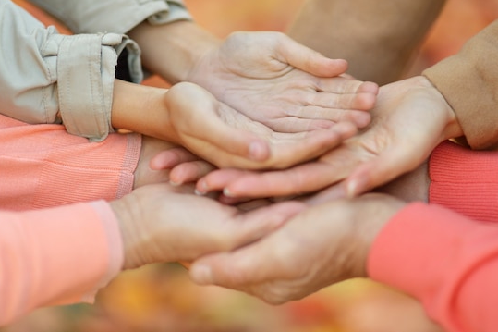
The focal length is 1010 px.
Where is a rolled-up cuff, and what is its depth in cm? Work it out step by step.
Location: (89, 79)
Opposite edges: (83, 136), (93, 34)
Span in pixels = sqrt((93 - 83)**2 + (136 - 34)**2) = 102 px
True span ~ 6.7 cm
Distance = focal length * true span / span in pixels = 1010 * 6.7 / 102 = 66.3 cm
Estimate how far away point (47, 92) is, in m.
0.662
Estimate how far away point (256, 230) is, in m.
0.593
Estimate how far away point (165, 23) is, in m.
0.776
